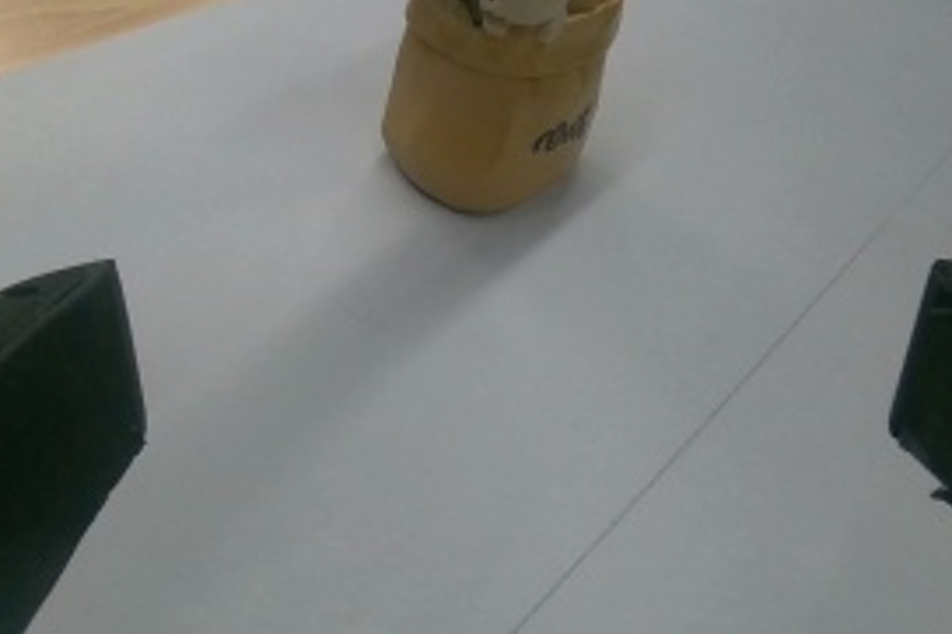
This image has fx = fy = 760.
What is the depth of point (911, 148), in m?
0.369
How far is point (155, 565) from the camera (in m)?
0.196
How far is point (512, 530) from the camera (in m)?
0.217
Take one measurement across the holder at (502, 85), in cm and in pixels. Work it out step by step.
Actual size ≈ 7.4 cm
Opposite edges: (401, 52), (600, 92)
Apparent size = sqrt((600 - 401)^2 + (92 - 52)^2) = 203 px
